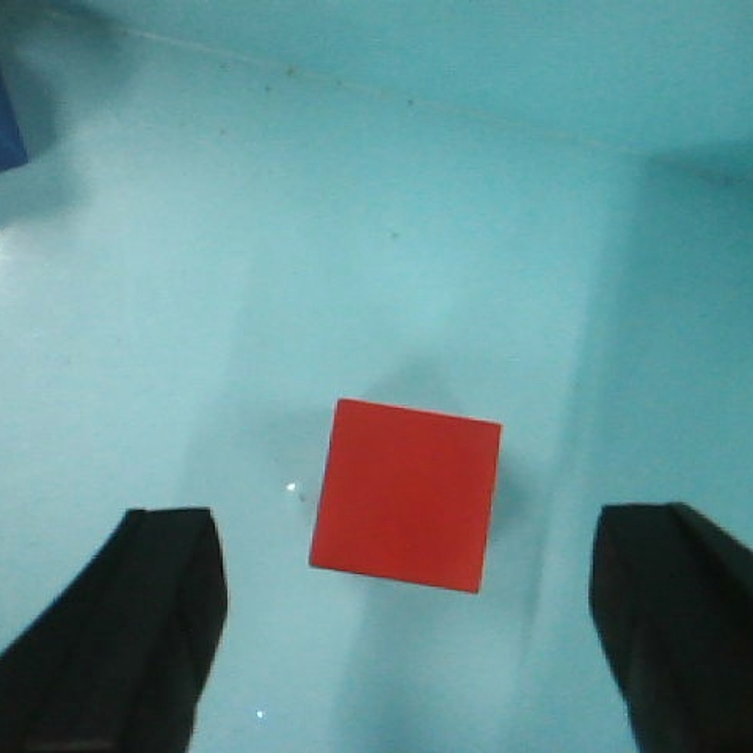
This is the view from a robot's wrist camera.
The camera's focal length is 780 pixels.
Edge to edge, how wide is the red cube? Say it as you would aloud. Thirty-five millimetres.
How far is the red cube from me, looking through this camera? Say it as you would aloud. One hundred fifty-eight millimetres.
